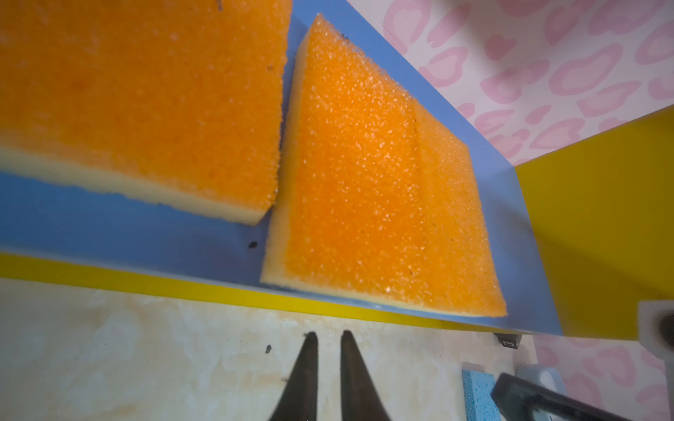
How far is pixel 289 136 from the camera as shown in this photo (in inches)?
3.42

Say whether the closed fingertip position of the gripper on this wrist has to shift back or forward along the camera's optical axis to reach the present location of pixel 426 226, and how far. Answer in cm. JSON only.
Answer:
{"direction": "forward", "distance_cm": 2.2}

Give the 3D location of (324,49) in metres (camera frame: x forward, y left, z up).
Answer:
(0.106, 0.002, 0.068)

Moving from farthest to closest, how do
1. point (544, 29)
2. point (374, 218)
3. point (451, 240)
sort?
point (544, 29) → point (451, 240) → point (374, 218)

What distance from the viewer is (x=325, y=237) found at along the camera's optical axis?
0.078 meters

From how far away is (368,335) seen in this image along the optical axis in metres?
0.278

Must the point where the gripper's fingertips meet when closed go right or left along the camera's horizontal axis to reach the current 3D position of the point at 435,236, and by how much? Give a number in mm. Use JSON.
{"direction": "right", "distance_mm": 55}

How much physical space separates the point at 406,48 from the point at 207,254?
0.372 metres

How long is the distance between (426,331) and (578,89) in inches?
15.97

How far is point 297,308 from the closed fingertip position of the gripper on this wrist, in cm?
14.0

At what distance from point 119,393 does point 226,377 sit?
66 millimetres

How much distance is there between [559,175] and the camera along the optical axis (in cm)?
28.4

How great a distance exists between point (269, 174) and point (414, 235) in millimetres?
71

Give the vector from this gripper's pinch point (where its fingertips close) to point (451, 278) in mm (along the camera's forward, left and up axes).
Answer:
(23, -63, 19)

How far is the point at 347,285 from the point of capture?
0.259 feet

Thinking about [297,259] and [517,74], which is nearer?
[297,259]

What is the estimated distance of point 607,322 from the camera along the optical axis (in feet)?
0.747

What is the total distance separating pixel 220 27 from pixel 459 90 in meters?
0.401

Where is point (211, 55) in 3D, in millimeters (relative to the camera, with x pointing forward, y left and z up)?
(72, 36, 45)

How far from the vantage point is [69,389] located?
0.139 m

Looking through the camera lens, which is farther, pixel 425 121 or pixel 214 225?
pixel 425 121

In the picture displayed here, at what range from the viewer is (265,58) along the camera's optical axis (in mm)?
85

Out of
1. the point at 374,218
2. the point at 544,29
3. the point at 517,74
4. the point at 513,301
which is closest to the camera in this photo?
the point at 374,218

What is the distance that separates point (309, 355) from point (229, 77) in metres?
0.088

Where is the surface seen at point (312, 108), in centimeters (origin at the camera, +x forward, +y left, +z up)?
(9.1, 0.6, 3.6)

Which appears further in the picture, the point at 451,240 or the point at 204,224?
the point at 451,240

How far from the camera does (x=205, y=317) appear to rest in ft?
0.620
